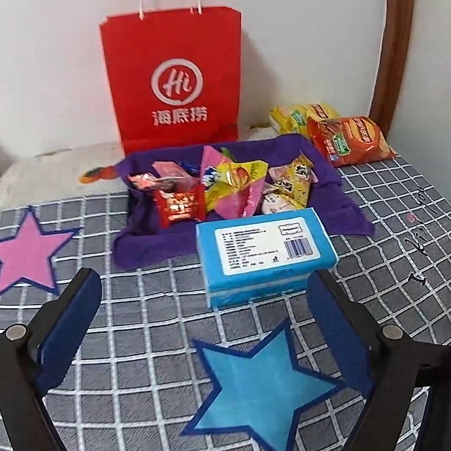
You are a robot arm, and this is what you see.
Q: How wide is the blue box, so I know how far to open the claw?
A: About 9.9 cm, judging by the image.
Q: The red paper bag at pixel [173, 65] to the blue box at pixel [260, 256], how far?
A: Around 32.4 cm.
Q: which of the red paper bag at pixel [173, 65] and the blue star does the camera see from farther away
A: The red paper bag is more distant.
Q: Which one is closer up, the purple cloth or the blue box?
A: I'd say the blue box.
